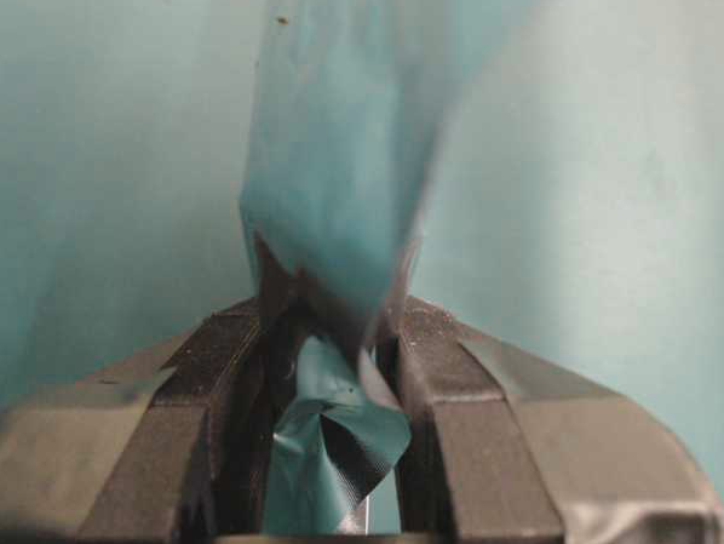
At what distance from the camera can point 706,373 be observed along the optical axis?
0.533 ft

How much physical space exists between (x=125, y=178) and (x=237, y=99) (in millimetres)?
33

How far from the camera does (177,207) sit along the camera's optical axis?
17.2 cm

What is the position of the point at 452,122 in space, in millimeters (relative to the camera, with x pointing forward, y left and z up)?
(186, -22, 36)

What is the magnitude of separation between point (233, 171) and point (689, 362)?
4.26 inches

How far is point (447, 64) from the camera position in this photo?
0.642ft

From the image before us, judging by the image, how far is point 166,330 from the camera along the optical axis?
0.158 m

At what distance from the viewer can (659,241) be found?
176 millimetres

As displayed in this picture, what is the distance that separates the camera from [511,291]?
168 mm

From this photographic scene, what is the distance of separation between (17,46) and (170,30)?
0.125 ft

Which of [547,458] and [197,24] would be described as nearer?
[547,458]

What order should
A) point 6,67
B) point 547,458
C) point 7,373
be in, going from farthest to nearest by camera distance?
1. point 6,67
2. point 7,373
3. point 547,458

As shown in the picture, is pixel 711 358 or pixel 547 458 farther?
pixel 711 358

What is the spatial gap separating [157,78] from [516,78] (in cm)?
8.9

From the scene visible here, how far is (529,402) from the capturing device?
81 mm

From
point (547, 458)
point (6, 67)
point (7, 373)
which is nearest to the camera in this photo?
point (547, 458)

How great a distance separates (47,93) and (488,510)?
160 millimetres

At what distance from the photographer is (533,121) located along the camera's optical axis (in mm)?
189

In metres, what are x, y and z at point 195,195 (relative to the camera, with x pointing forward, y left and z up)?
(0.174, 0.038, 0.017)

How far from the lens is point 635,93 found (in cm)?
19.5

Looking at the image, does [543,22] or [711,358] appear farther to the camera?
[543,22]

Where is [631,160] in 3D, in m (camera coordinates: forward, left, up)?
(0.185, -0.065, 0.027)

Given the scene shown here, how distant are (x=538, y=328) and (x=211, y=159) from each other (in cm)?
8.3
